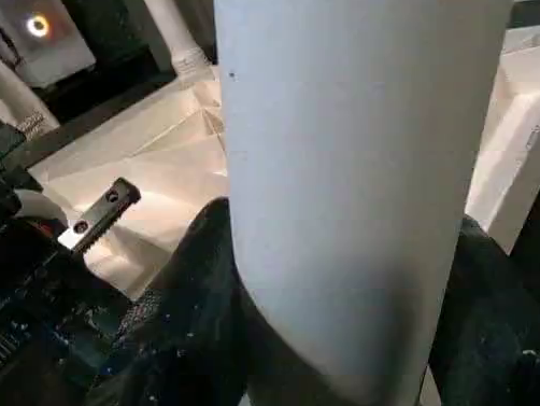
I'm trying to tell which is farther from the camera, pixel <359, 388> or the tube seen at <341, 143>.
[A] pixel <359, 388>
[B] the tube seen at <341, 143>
[A] pixel <359, 388>

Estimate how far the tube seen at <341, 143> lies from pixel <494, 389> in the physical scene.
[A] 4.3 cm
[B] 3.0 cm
[A] 4.3 cm

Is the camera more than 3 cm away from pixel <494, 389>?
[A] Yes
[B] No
[A] Yes

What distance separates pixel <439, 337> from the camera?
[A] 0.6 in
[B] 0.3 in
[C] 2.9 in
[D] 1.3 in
[C] 2.9 in

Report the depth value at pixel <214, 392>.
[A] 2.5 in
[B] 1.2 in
[A] 2.5 in

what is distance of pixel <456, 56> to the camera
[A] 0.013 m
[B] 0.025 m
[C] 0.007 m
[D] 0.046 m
[D] 0.046 m

